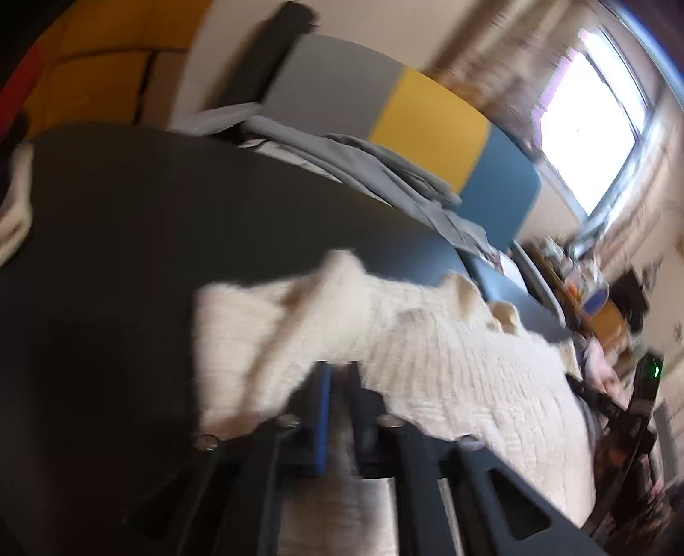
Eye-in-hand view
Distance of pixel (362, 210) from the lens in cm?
30.5 centimeters
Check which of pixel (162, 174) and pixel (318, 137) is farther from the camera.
pixel (318, 137)
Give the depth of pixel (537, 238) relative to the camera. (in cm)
118.8 centimeters
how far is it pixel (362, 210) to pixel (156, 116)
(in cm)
111.3 centimeters
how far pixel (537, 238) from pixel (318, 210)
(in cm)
154.8 centimeters
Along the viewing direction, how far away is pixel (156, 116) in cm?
71.0 centimeters
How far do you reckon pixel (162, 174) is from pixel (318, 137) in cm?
56.1 centimeters
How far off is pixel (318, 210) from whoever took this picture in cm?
25.4 centimeters
